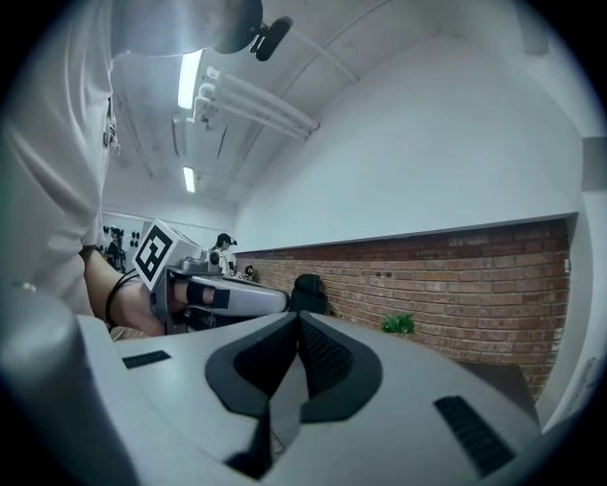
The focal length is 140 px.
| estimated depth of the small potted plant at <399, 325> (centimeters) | 54.7 |
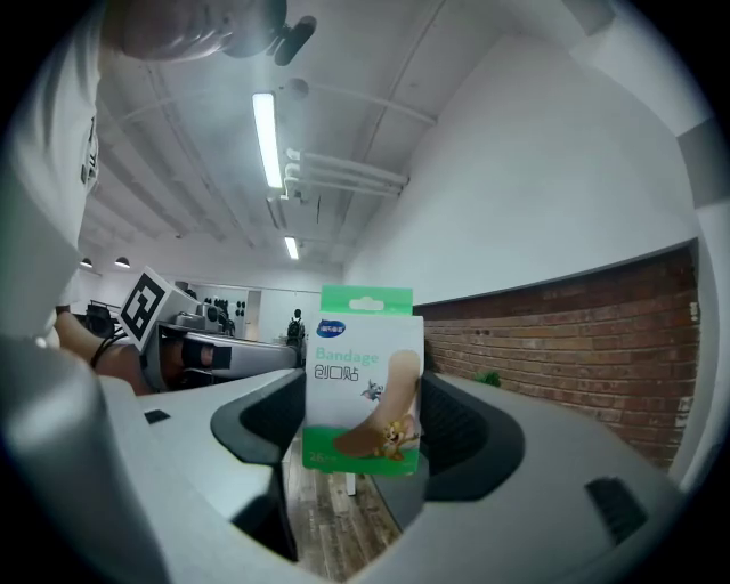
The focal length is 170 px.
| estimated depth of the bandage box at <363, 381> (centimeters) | 8.7 |
